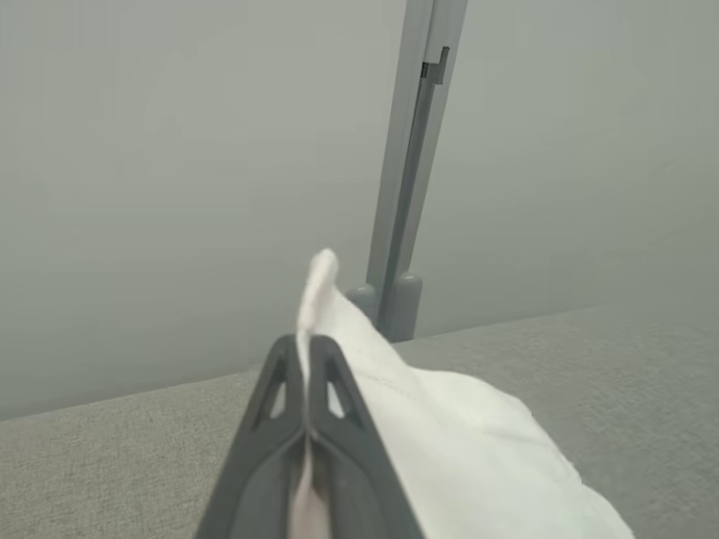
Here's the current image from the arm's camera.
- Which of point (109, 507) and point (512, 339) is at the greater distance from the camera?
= point (512, 339)
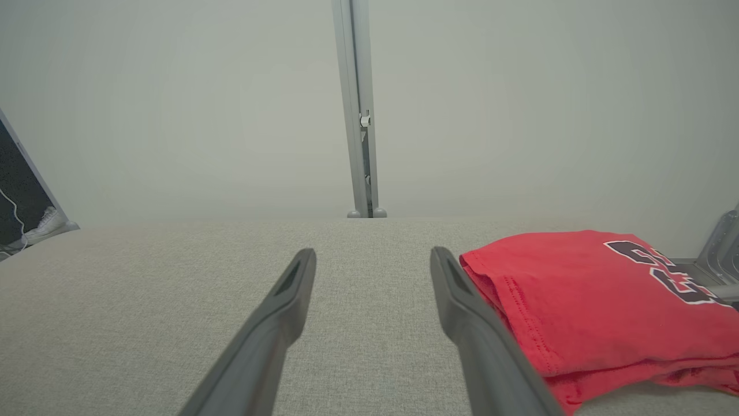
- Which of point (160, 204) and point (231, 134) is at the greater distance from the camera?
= point (160, 204)
